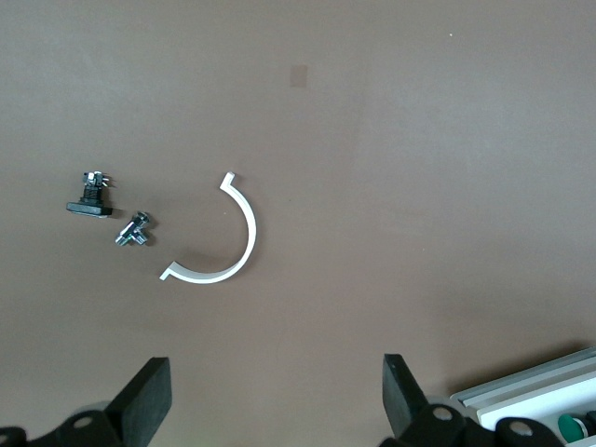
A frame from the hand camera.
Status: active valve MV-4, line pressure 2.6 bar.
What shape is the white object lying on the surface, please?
A curved arc, like a crescent
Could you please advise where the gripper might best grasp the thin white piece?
Across its narrow width, near the middle
Tell me if the point at (323,61) is nearer to the camera than 40 inches.
yes
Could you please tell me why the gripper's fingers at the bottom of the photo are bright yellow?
The gripper's fingers are actually black, not bright yellow.
Depth of the point at (577,375) from the viewer in inches? Roughly is fine.
22
Taking depth into account, what's the distance between the point at (384,251) and the spot at (531,392) in inches? Roughly is fine.
12
Could you check which is nearer to the camera, the spot at (531,392) or the point at (120,425)?
point at (120,425)
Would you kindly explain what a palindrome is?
A palindrome is a word or phrase that reads the same forwards and backwards, such as "level".
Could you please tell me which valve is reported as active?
MV-4
